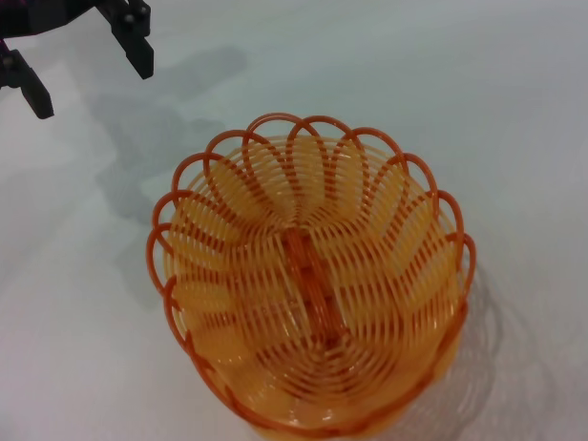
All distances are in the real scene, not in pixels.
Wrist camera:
<question>From the spot at pixel 565,266, how far is the spot at pixel 226,204?</question>
<answer>Straight line: 18.3 cm.</answer>
<question>How far off is the spot at pixel 308,407 from whoever took this picture?</question>
<answer>Roughly 24.5 cm from the viewpoint.</answer>
<question>Tell me whether the spot at pixel 226,204 is closer to the camera than the spot at pixel 471,105.</question>
<answer>yes</answer>
<question>Farther one, the spot at pixel 554,78 or the spot at pixel 565,266?</question>
<answer>The spot at pixel 554,78, it's more distant.</answer>
<question>What's the depth to the spot at pixel 469,44?</question>
<answer>Roughly 46.7 cm.</answer>
<question>Find the distance between the spot at pixel 490,241 and the camera.</question>
<answer>It's 32.1 cm away.</answer>
